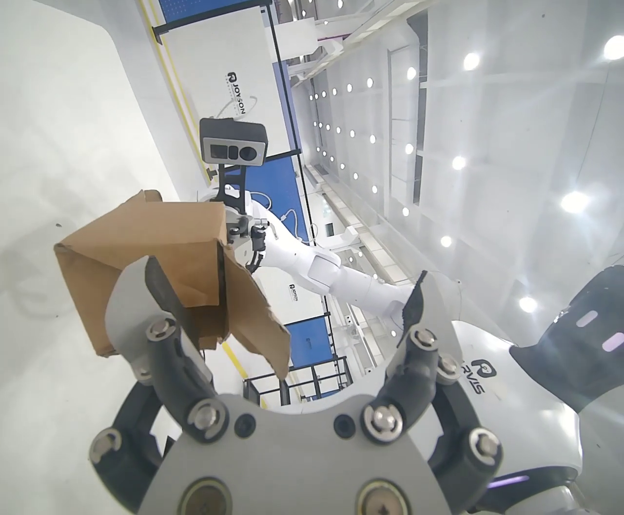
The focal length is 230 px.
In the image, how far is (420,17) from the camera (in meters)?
3.52

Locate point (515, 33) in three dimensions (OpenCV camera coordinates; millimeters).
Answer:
(2623, -2753, 2405)

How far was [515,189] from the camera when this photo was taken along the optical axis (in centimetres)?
306.3

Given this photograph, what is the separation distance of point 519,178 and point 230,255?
14.116 feet

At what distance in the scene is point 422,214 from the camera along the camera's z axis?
4.90 m

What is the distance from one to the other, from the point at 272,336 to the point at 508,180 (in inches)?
172.44

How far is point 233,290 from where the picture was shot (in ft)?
0.44

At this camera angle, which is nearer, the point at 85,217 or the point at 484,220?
the point at 85,217

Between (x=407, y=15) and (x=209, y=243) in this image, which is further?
(x=407, y=15)

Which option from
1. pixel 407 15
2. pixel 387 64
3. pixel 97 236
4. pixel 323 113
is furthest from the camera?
pixel 323 113

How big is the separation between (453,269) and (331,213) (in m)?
3.53

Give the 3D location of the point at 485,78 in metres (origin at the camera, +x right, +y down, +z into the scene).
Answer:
(2.579, -2.520, 2.942)

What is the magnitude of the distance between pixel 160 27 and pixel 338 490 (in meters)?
3.30

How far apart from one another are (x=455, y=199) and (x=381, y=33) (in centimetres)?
362.2

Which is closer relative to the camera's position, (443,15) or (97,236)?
(97,236)

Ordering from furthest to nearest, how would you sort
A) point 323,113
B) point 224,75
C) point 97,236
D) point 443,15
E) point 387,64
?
1. point 323,113
2. point 387,64
3. point 443,15
4. point 224,75
5. point 97,236

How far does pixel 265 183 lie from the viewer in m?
2.92

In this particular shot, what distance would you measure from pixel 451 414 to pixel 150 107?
2567 mm

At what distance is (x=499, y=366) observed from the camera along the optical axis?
13.76 inches

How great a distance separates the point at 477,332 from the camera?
0.43 metres

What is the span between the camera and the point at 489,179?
3.37 metres

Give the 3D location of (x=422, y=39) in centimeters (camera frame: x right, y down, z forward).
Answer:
(211.6, -377.5, 367.1)

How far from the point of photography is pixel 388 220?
5958 mm
